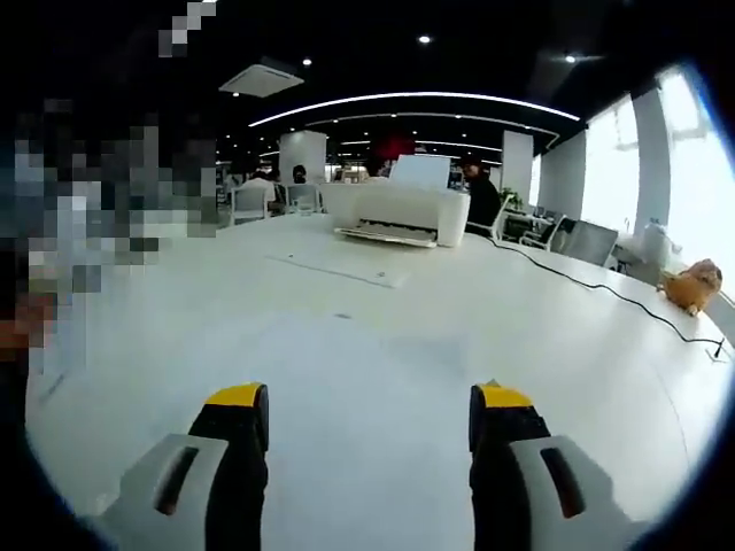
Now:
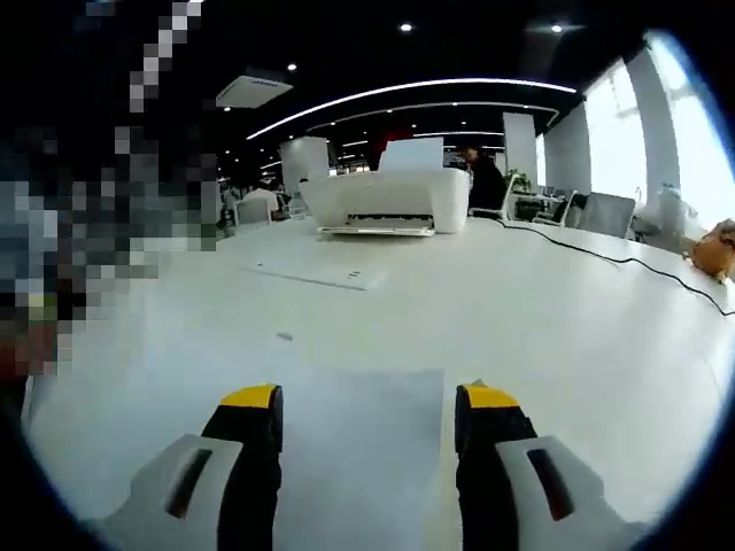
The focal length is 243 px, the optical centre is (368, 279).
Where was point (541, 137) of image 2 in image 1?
[538, 158]
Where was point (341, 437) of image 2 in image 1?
[405, 381]
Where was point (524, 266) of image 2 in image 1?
[510, 282]
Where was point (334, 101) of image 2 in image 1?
[341, 100]
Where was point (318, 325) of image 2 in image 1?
[364, 311]
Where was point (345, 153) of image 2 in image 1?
[343, 150]
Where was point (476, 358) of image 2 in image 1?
[478, 339]
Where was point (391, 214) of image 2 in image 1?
[398, 223]
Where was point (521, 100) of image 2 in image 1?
[524, 121]
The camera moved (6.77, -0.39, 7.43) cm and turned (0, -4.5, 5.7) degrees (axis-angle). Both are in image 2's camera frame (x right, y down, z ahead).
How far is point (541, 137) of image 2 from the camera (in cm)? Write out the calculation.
Match in image 1: (538, 158)
Lens distortion: too large to triangulate
Estimated depth ≈ 406.4 cm
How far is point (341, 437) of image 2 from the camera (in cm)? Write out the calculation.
Match in image 1: (405, 381)
Lens distortion: too large to triangulate
Estimated depth ≈ 10.8 cm
